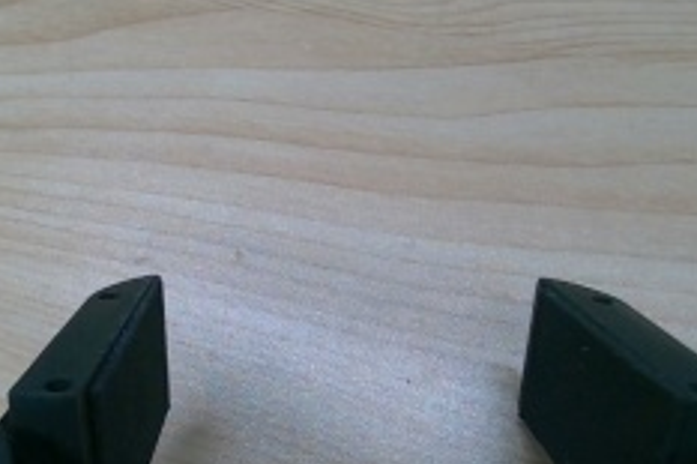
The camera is 0.108 m above the table.
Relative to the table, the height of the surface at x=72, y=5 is 0.000 m.
